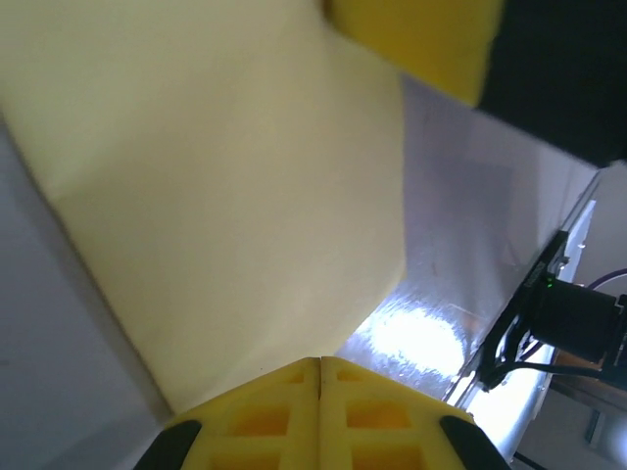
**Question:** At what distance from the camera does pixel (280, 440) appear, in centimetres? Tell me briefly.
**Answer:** Looking through the camera, pixel (280, 440) is about 5.9 cm away.

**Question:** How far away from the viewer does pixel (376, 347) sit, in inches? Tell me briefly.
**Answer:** The distance from the camera to pixel (376, 347) is 6.3 in.

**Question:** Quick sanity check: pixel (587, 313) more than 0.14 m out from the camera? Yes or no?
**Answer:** Yes

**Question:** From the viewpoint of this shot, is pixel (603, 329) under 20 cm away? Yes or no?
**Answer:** No

